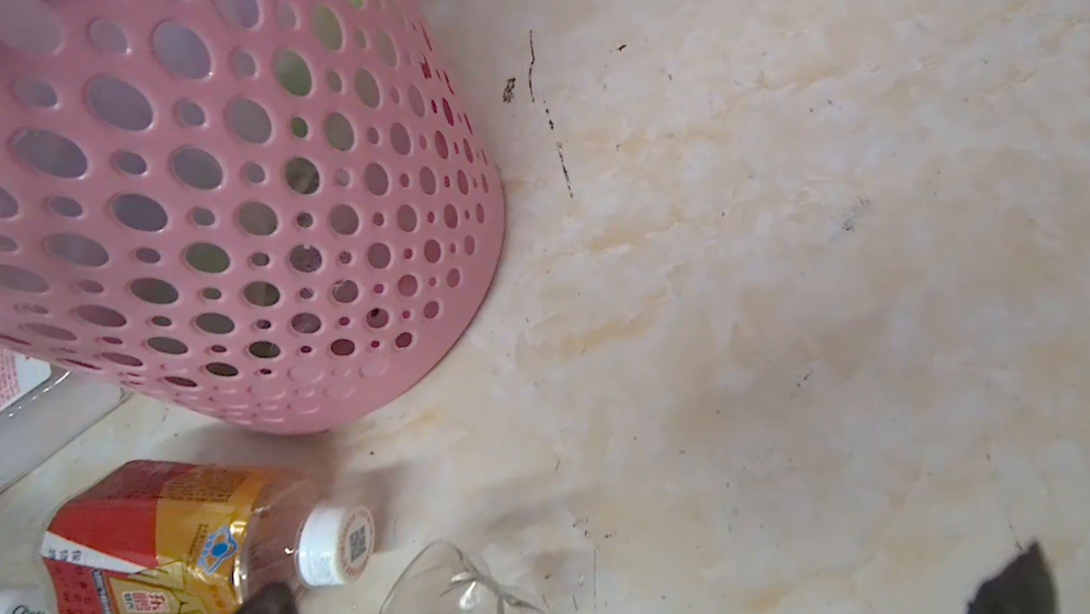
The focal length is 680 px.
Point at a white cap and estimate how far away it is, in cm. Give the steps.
Location: (336, 539)
Edges: (298, 546), (373, 546)
Span in pixels = 373 - 298 = 75 px
True span ~ 3.1 cm
Depth = focal length * true span / span in pixels = 680 * 3.1 / 75 = 28.1 cm
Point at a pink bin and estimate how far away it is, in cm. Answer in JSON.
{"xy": [221, 176], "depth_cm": 21.9}
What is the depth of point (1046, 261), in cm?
31.9
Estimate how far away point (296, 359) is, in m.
0.29
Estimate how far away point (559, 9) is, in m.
0.49
